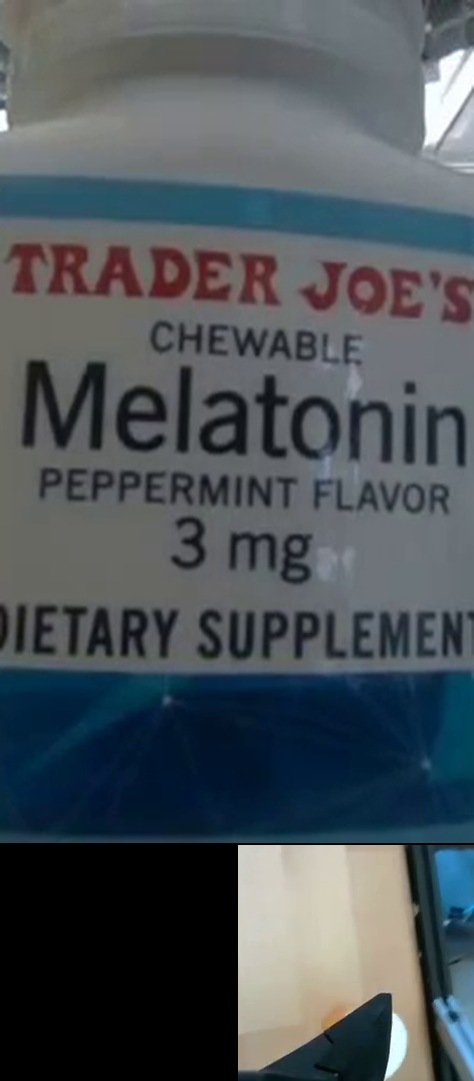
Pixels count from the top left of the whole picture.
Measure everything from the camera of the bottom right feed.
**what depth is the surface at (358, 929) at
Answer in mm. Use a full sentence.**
In this image, the depth of the surface at (358, 929) is roughly 259 mm.

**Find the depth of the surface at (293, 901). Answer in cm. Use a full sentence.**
The distance between the lens and the surface at (293, 901) is 25 cm.

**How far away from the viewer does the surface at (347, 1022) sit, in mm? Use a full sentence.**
Measured from the camera, the surface at (347, 1022) is 85 mm away.

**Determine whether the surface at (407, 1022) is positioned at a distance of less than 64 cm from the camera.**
Yes

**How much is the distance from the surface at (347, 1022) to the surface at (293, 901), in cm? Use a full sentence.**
In the real scene, the surface at (347, 1022) and the surface at (293, 901) are separated by 18 cm, point to point.

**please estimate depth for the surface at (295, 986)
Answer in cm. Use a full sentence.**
The distance from the camera to the surface at (295, 986) is 25 cm.

